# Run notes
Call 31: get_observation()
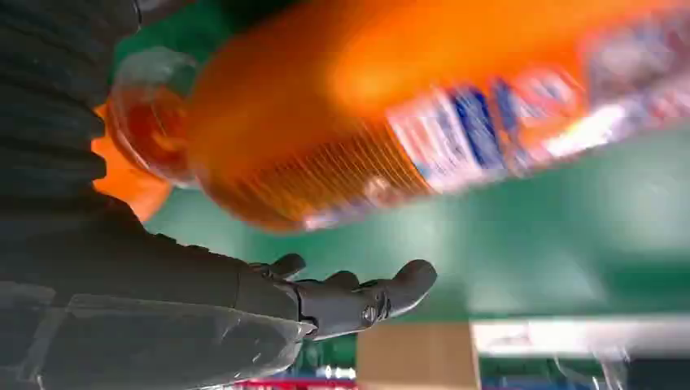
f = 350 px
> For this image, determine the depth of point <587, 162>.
about 19.1 cm
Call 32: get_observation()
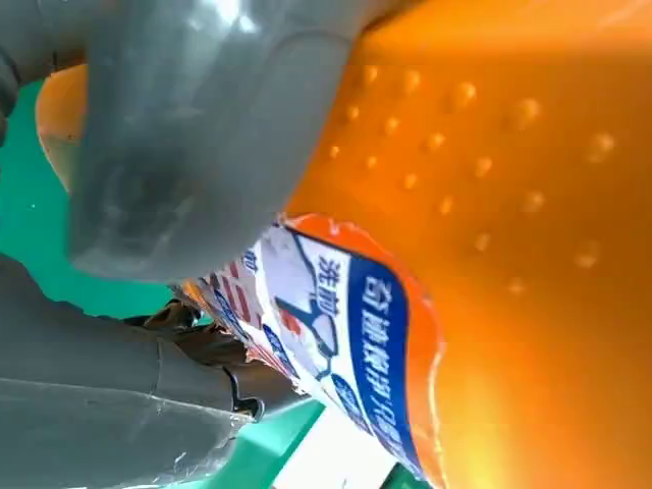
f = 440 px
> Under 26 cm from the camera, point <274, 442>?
nope
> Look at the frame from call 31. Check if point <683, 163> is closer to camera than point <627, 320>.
yep
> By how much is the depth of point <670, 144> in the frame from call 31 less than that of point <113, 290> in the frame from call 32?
15.1 cm
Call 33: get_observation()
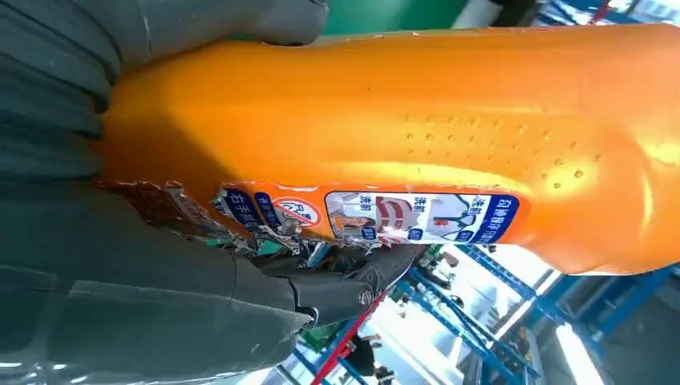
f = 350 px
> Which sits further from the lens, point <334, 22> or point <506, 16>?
point <506, 16>
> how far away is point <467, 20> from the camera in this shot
about 67.1 cm
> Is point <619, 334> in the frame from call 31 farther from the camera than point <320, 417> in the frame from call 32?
nope
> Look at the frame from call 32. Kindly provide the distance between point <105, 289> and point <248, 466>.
about 38.0 cm
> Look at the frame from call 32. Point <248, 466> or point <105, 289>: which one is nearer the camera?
point <105, 289>
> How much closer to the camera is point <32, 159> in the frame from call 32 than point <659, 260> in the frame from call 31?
5.2 cm
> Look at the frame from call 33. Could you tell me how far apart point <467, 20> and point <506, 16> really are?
about 7.7 cm
